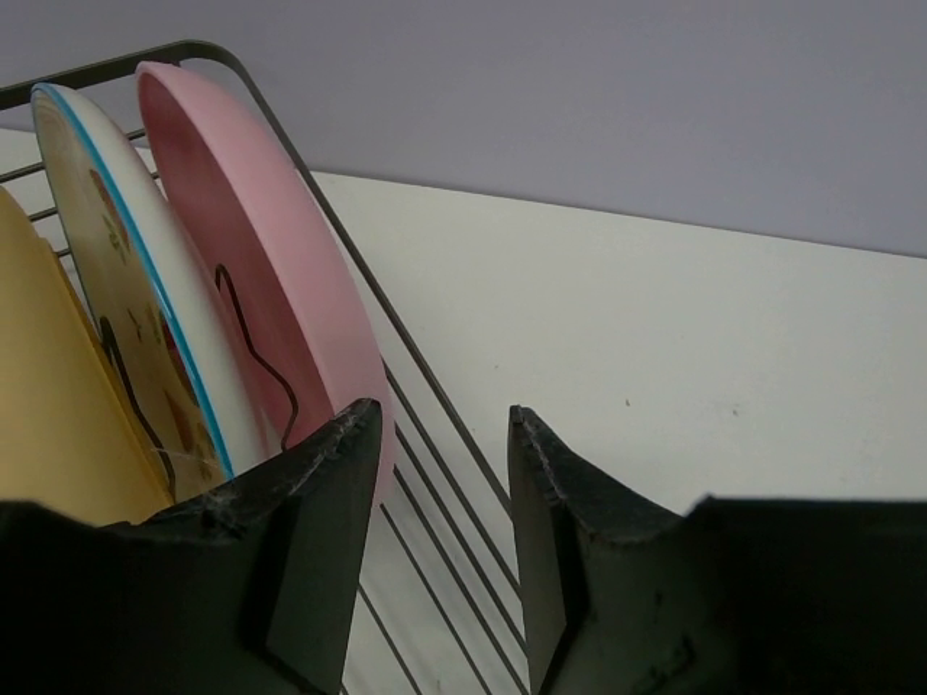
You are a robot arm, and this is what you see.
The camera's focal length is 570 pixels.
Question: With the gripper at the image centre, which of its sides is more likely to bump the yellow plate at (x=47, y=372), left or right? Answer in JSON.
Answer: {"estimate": "left"}

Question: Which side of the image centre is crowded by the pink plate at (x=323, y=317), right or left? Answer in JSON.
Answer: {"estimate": "left"}

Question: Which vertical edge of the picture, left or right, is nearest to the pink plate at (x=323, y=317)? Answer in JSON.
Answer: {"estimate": "left"}

